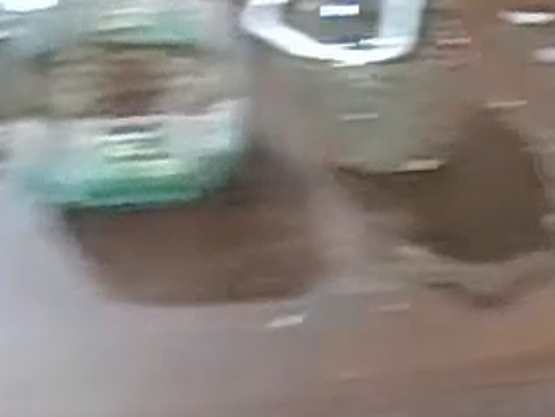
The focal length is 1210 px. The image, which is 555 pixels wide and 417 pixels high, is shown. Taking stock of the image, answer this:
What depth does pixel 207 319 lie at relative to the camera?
53.8cm

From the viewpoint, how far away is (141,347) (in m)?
0.532

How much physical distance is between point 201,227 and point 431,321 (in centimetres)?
11.4

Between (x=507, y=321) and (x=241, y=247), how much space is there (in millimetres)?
124

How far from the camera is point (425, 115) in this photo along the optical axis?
0.539m

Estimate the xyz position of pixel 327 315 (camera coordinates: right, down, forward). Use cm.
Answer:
(2.3, 4.7, 53.8)

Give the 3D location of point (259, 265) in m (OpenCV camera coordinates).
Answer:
(-0.008, 0.026, 0.549)

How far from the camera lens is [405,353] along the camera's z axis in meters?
0.528

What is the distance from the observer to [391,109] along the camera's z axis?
540mm

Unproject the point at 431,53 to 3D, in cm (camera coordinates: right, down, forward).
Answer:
(6.9, -6.9, 53.3)

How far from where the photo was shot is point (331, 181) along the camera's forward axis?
562 millimetres

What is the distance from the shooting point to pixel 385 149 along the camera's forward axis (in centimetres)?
54.6

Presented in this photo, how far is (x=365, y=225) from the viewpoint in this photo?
553 millimetres

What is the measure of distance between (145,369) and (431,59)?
0.185m

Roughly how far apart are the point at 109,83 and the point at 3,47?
0.165ft

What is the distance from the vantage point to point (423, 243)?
1.797ft
